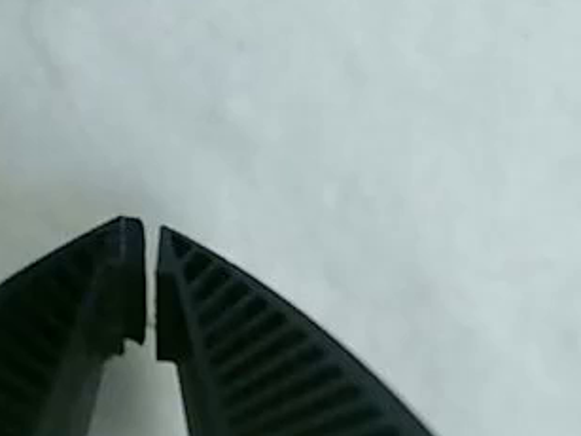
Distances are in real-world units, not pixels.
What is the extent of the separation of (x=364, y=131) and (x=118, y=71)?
0.050 metres

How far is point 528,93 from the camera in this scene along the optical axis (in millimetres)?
170

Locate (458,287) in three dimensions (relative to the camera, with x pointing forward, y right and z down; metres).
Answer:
(0.169, 0.031, 0.013)

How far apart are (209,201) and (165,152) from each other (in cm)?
1.3

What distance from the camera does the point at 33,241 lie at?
0.532ft

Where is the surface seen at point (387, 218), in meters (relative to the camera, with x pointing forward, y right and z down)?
(0.168, 0.018, 0.000)

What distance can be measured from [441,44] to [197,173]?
5.4cm

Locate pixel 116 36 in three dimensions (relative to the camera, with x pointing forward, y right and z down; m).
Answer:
(0.164, -0.034, -0.036)

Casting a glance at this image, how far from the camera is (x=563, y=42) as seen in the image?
171 mm

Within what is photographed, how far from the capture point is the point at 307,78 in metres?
0.166

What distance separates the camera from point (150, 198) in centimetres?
16.4

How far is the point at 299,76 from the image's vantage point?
0.545 feet

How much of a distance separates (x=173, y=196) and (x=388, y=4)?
0.186ft

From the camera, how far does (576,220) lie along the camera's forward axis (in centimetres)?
17.0

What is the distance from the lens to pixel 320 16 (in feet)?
0.546

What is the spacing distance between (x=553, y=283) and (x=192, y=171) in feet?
0.234

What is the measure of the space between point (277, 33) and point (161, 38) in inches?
0.90

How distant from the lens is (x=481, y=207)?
0.169 metres
